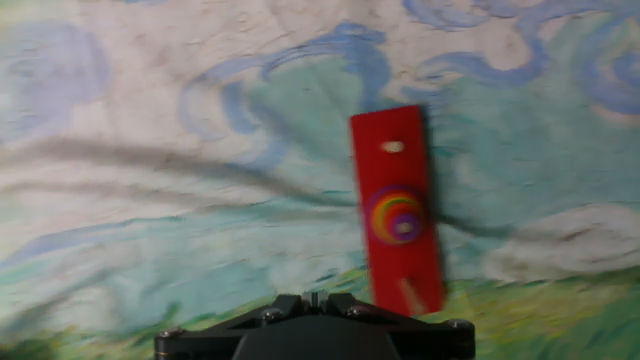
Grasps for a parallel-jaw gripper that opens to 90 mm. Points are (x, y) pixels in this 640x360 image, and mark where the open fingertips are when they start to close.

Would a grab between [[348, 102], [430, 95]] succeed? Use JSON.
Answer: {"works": false, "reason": "slips"}

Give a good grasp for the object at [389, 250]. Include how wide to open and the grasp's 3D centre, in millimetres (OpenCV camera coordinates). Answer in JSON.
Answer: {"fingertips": [[353, 228], [444, 224]], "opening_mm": 71, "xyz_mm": [59, 39, 354]}

